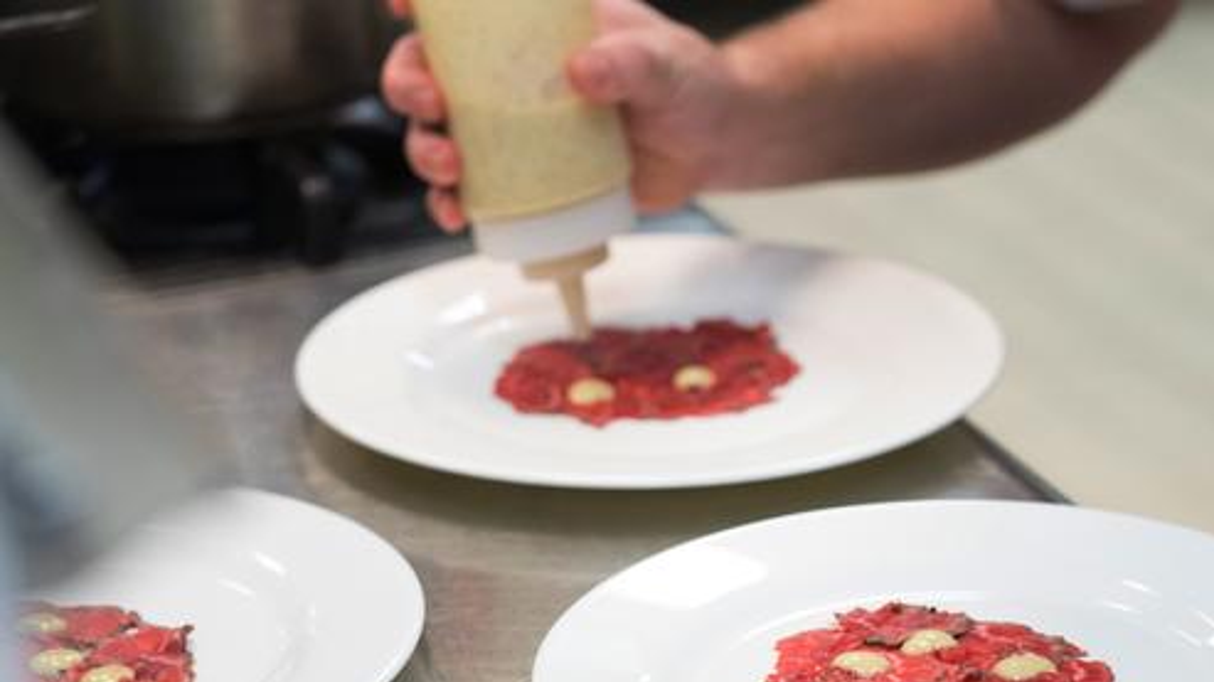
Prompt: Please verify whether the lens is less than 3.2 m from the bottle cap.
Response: yes

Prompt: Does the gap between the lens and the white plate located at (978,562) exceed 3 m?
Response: no

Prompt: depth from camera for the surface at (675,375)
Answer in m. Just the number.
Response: 1.47

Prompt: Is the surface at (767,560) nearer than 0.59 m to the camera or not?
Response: no

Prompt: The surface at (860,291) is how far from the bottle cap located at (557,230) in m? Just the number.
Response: 0.17

